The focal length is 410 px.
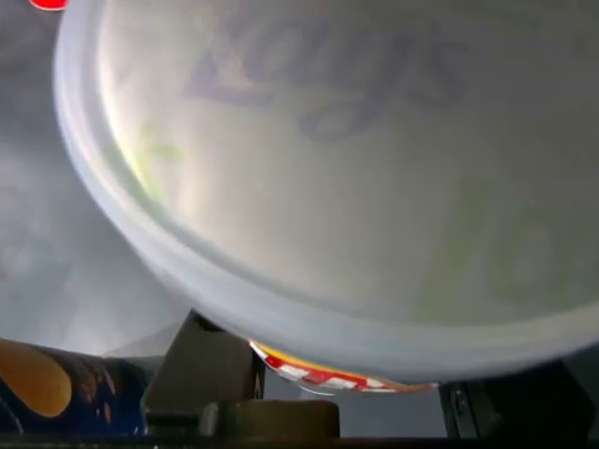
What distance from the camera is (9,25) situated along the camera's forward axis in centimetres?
36.2

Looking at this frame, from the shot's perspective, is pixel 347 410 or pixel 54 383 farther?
pixel 347 410

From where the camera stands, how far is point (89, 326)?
0.245 m

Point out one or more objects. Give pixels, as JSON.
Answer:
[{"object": "pale lid", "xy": [386, 161]}]

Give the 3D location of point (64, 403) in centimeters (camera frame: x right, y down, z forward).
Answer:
(-8.8, 6.7, 15.3)

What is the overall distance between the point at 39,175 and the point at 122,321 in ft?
0.434

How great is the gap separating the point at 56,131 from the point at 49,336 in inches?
6.08

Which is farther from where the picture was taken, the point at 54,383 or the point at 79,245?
the point at 79,245

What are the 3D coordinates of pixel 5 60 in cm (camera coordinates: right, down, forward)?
(-24.5, -13.7, 34.4)

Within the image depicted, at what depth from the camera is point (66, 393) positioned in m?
0.156

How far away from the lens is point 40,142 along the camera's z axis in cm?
30.6

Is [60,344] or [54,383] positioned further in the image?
[60,344]

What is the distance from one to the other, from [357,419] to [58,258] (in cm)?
20.9

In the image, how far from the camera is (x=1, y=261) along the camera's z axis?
26.8 centimetres

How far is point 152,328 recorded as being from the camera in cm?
24.1

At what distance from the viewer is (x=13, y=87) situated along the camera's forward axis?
331 mm

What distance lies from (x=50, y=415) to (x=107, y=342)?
0.099 meters

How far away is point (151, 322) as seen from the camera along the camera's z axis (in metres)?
0.243
